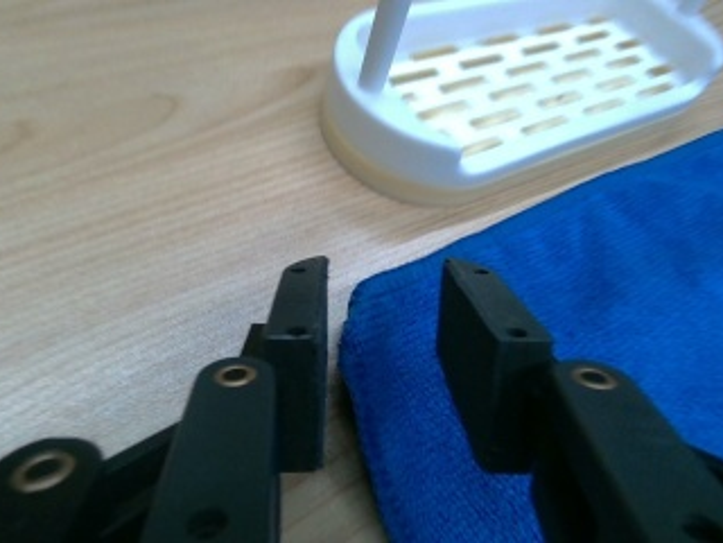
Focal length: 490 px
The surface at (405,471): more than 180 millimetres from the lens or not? no
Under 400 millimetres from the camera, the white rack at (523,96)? yes
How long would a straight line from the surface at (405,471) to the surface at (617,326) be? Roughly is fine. 73 millimetres
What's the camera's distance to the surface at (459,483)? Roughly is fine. 93 millimetres
